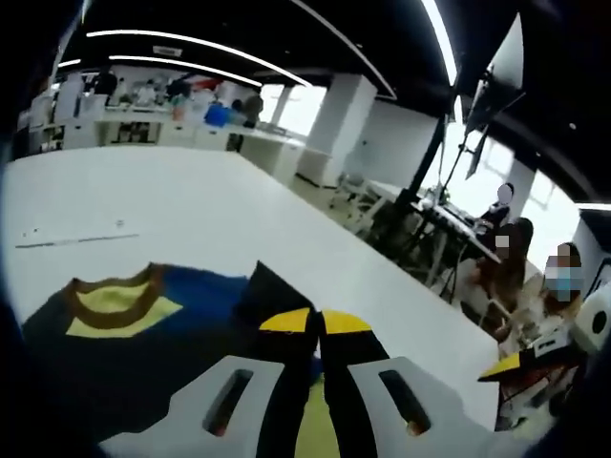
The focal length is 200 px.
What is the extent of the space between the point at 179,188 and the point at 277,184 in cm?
33.1

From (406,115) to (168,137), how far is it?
4.64 metres

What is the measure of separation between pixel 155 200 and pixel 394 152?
469.6cm

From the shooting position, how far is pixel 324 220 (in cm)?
51.6

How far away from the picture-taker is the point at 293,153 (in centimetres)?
288.7

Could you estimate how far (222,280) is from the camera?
21.9cm

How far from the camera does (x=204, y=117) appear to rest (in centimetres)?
184.0

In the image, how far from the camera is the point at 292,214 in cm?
48.3

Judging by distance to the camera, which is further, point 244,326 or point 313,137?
point 313,137

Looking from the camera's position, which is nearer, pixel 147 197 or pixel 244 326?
pixel 244 326

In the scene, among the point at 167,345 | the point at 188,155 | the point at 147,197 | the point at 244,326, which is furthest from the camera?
the point at 188,155

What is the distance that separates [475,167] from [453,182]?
9.525 ft

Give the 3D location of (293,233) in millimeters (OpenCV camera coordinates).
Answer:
(-40, 17, 398)

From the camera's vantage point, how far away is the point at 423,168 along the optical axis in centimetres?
55.0

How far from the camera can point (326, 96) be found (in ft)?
12.75

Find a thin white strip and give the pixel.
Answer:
(76, 239)

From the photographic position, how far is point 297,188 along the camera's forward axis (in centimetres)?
354.0

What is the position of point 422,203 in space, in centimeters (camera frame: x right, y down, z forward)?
(28.0, -5.4, 47.0)
